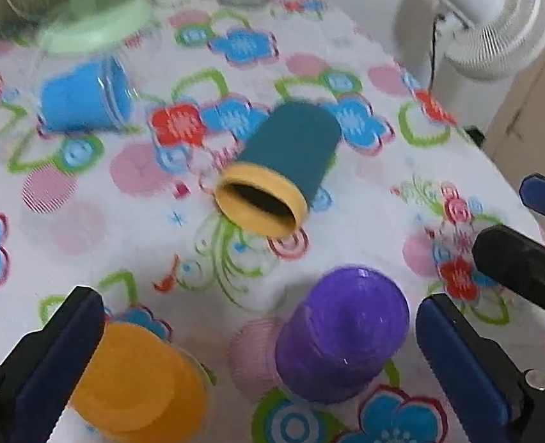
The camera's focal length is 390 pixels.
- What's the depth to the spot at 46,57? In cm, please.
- 42.0 cm
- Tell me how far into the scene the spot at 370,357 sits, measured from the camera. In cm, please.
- 17.2 cm
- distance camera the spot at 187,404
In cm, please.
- 17.8 cm
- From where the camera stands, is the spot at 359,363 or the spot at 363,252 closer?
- The spot at 359,363
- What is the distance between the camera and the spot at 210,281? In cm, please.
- 27.4 cm
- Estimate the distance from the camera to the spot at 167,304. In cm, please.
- 26.1 cm
